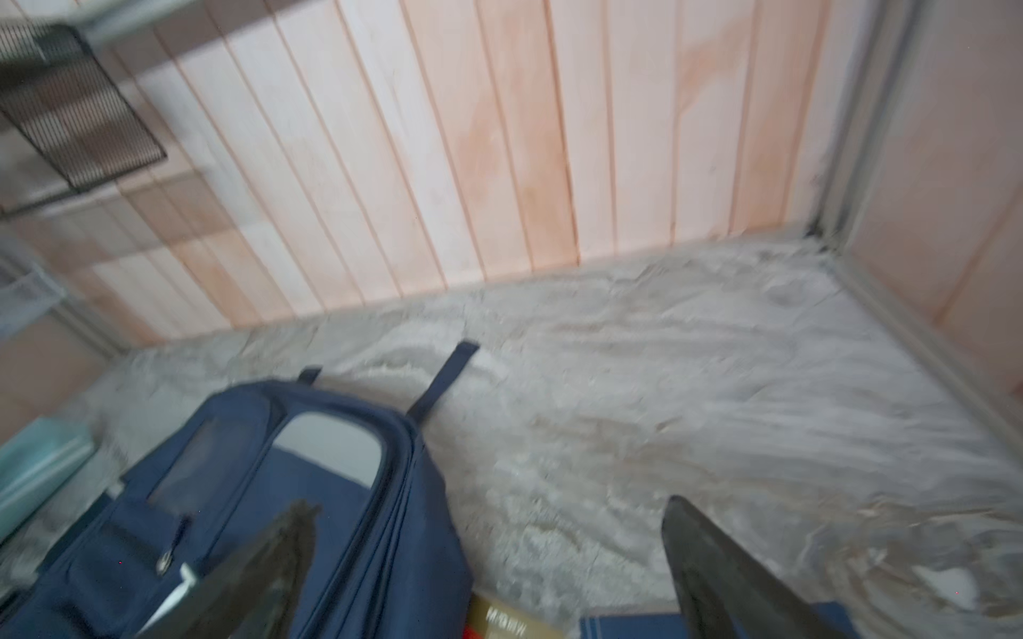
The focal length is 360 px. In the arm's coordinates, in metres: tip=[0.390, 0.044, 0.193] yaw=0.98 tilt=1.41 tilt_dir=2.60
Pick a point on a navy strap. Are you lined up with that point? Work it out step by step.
Navy strap: at (467, 347)
Going straight down, the gripper lands: below the picture
Error right in the picture ≈ -0.071 m
Error up in the picture ≈ 0.263 m
Picture right, in the arm's axes = (cos(yaw), sin(yaw)) = (cos(0.98), sin(0.98)) = (0.557, 0.830)
Picture up, in the arm's axes = (-sin(yaw), cos(yaw)) = (-0.830, 0.557)
Move = error right × picture right + error up × picture up = -0.071 × (0.557, 0.830) + 0.263 × (-0.830, 0.557) = (-0.258, 0.088) m
Goal = tip + move = (0.390, 0.044) + (-0.258, 0.088) = (0.132, 0.132) m
Length of the move = √((-0.258)² + 0.088²) = 0.273 m
Lined up (within 0.02 m)? 0.273 ≥ 0.02, so no
